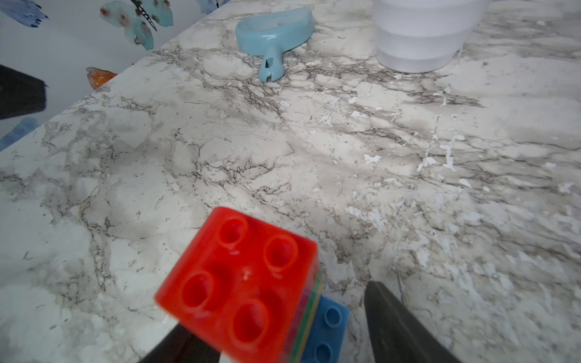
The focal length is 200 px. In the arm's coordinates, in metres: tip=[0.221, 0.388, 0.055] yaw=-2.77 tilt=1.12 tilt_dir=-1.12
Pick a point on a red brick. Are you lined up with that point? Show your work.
Red brick: at (239, 282)
Where the gripper would land, going straight down: (293, 296)
Offset right in the picture ~ -0.011 m
Offset up in the picture ~ -0.002 m
Picture right, in the arm's axes = (cos(yaw), sin(yaw)) = (cos(-2.77), sin(-2.77)) = (-0.932, -0.363)
Picture up, in the arm's axes = (-sin(yaw), cos(yaw)) = (0.363, -0.932)
Move = offset right * picture right + offset up * picture up = -0.011 * (-0.932, -0.363) + (-0.002) * (0.363, -0.932) = (0.010, 0.006) m
Goal = tip + move = (0.221, 0.388) + (0.010, 0.006) = (0.231, 0.394) m
Length of the move = sqrt(0.010**2 + 0.006**2) = 0.012 m
Lined up (within 0.02 m)? 0.012 < 0.02, so yes
